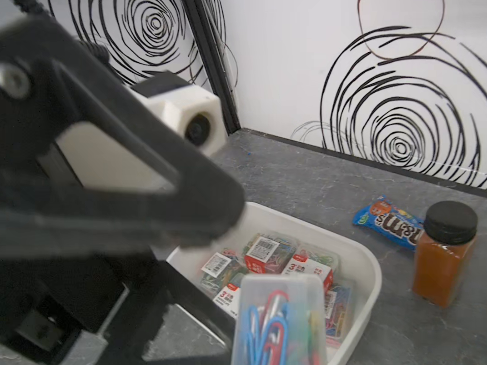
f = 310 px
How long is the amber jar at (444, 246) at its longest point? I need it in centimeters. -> It's 10.5 cm long.
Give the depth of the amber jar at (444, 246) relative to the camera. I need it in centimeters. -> About 28.0 cm from the camera.
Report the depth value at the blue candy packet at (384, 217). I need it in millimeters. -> Roughly 414 mm from the viewpoint.
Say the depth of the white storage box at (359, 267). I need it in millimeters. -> Maybe 337 mm.
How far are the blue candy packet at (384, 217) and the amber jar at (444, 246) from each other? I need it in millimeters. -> It's about 137 mm.
